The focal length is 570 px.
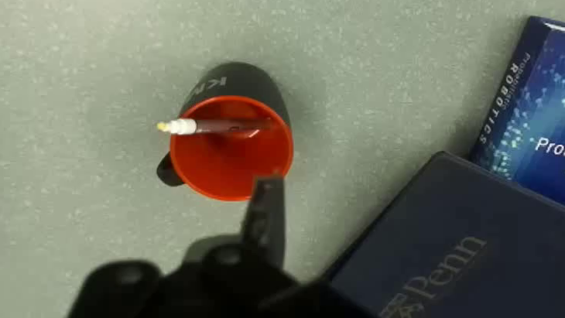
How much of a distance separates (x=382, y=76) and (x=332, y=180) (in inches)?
4.48

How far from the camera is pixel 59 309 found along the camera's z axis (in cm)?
61.3

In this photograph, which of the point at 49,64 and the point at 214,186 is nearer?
the point at 214,186

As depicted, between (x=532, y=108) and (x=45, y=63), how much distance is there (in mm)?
399

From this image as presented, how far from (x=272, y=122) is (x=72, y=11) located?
0.177 m

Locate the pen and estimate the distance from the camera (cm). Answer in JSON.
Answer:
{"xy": [215, 127], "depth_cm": 41.6}

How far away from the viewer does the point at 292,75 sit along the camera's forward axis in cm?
47.4

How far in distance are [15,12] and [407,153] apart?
34.5 centimetres

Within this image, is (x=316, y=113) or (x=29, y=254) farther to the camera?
(x=29, y=254)

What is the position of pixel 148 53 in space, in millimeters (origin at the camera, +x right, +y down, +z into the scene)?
(-107, -86, 464)

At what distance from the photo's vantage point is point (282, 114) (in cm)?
41.4

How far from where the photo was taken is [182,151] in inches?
16.91

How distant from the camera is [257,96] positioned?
0.401m

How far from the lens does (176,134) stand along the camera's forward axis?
1.281ft

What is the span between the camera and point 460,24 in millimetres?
452

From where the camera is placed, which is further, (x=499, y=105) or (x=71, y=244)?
(x=71, y=244)

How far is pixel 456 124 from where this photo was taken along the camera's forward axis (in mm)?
503

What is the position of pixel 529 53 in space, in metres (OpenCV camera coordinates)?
(0.200, -0.085, 0.443)
